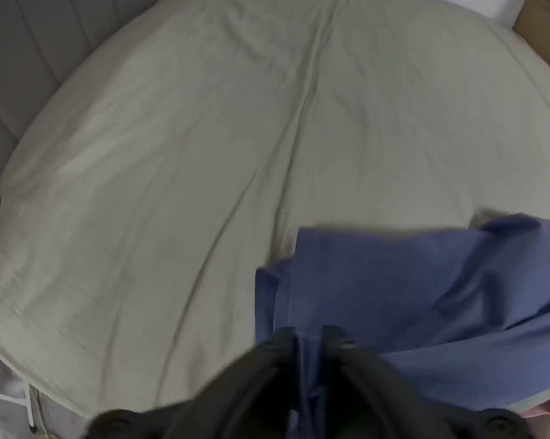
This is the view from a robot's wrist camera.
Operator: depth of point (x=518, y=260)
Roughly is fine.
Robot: Approx. 0.14 metres
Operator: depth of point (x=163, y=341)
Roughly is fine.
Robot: Approx. 0.15 metres
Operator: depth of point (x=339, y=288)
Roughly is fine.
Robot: Approx. 0.15 metres
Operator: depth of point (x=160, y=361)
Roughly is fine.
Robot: Approx. 0.15 metres
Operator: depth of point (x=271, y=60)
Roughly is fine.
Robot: Approx. 0.30 metres
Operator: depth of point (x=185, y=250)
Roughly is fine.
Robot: Approx. 0.19 metres
